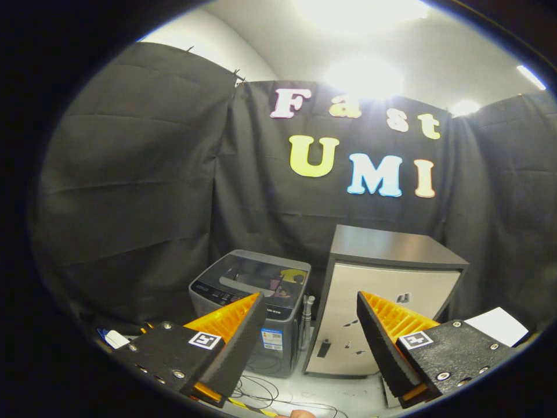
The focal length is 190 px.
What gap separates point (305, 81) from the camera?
1137mm

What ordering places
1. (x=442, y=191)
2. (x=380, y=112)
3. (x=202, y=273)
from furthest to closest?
(x=380, y=112), (x=442, y=191), (x=202, y=273)

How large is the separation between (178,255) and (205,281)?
1.704 ft

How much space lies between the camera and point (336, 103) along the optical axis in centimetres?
111.8

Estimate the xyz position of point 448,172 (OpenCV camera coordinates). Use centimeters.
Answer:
(114.7, -31.7, 90.2)

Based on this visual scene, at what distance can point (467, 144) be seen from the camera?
29.26 inches

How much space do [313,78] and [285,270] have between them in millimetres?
1547

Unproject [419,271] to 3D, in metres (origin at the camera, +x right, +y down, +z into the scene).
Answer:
(0.316, 0.167, 0.325)

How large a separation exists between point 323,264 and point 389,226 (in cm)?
50.6

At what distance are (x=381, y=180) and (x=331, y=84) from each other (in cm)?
94.6

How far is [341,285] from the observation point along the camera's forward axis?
0.397 metres

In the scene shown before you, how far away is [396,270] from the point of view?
0.344m

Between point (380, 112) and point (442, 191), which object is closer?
point (442, 191)

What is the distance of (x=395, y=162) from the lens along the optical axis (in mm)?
1023

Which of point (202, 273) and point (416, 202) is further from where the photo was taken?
point (416, 202)

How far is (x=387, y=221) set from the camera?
1.044 metres

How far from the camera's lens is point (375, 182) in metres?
1.071

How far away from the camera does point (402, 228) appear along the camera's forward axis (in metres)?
1.010

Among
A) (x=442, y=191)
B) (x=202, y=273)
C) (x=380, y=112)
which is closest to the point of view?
(x=202, y=273)

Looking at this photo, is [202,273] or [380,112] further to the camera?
[380,112]

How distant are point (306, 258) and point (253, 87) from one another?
145.6 centimetres

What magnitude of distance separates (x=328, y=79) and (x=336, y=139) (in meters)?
0.654

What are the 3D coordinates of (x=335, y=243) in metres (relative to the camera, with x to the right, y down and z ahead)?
(0.139, 0.098, 0.446)
